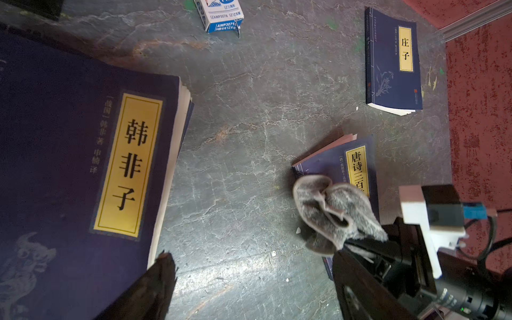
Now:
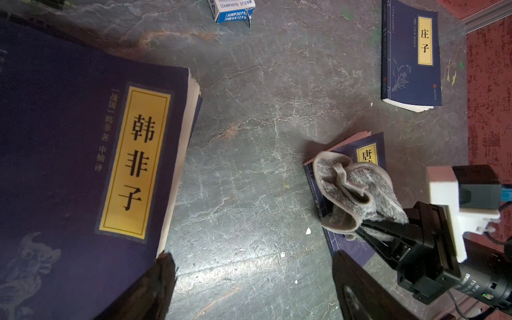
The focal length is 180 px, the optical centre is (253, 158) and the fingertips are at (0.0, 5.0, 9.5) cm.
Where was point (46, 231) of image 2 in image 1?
[42, 231]
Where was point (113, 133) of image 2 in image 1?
[107, 137]
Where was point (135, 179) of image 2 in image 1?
[129, 180]
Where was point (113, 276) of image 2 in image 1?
[107, 273]
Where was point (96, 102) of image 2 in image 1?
[92, 108]
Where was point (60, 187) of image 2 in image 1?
[56, 188]
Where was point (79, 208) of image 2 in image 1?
[74, 209]
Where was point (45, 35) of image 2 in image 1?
[42, 45]
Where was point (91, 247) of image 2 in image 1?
[86, 246]
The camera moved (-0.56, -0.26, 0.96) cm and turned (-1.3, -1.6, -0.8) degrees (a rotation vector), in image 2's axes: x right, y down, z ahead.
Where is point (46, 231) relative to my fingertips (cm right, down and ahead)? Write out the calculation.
In image 1: (42, 231)
Lens distortion: small
With the camera's turn undone = (42, 231) rotated by (1.3, 1.6, 0.8) degrees = (54, 221)
Parallax in y = 221 − 231 = -10 px
Pixels from centre = 221 − 158 = 63 px
Depth = (focal length × move down − pixels from centre × move ahead) / parallax = (180 × (-0.26) − 63 × 0.96) / (-10) = (-46.8 − 60.48) / (-10) = -107.28 / (-10) = 10.7 cm
Right of the camera ≈ -12.4 cm
Down from the camera ≈ 4.1 cm
Offset = (right, down, depth) − fingertips = (-12.4, 4.1, 10.7) − (0.0, 5.0, 9.5) = (-12.4, -0.9, 1.2) cm
If I closed now, would that point be between the fingertips? no
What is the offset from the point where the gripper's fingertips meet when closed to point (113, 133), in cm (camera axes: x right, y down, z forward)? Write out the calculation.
In image 1: (107, 137)
Lens distortion: small
With the camera's turn undone = (107, 137) rotated by (1.3, 1.6, 0.8) degrees = (115, 131)
Parallax in x = 115 − 113 = 2 px, too small to triangulate
Depth by eye ≈ 12.0 cm
Right of the camera = (x − centre x) × depth / focal length = (113 − 253) × 12.0 / 180 = -9.3 cm
Down from the camera = (y − centre y) × depth / focal length = (133 − 158) × 12.0 / 180 = -1.7 cm
Offset = (right, down, depth) − fingertips = (-9.3, -1.7, 12.0) − (0.0, 5.0, 9.5) = (-9.3, -6.7, 2.5) cm
If I closed now, would that point be between the fingertips? no
